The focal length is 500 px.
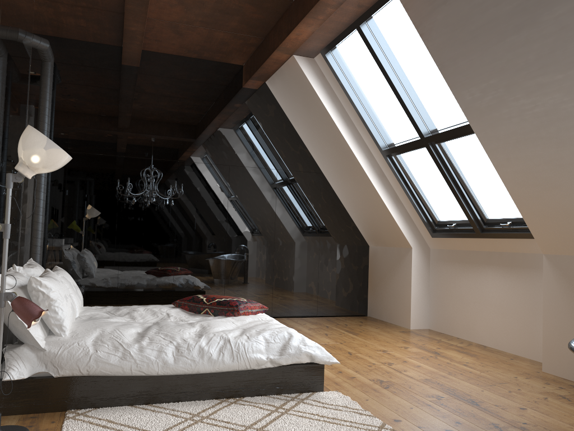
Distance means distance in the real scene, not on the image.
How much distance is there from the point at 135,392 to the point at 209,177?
3.78 metres

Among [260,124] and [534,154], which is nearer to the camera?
[534,154]

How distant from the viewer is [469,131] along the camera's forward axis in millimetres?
4429

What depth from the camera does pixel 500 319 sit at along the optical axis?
16.7 feet

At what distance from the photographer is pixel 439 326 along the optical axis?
19.7ft

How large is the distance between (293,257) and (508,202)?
298cm

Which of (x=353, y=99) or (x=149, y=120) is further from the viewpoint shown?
(x=149, y=120)

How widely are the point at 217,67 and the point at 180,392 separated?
4.60 m

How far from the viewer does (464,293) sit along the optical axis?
18.4ft

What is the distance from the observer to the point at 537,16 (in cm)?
307

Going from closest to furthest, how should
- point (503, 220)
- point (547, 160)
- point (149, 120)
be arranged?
1. point (547, 160)
2. point (503, 220)
3. point (149, 120)

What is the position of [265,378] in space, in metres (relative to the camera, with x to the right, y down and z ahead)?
(-0.14, 1.08, 3.30)

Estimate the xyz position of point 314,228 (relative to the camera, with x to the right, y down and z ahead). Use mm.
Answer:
(387, 176, 6932)

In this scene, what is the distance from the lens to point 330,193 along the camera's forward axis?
7.03m

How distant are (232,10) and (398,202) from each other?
293 cm

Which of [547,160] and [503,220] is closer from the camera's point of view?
[547,160]

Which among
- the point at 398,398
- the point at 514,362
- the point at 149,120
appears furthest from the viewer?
the point at 149,120

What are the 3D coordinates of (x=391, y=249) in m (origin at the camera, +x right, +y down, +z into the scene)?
(1.39, 0.45, 6.63)

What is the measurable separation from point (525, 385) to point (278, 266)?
140 inches

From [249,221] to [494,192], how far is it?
311cm

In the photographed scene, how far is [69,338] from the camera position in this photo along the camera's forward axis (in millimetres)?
3014

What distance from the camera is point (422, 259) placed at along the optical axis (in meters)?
6.22

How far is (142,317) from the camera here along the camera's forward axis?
397cm
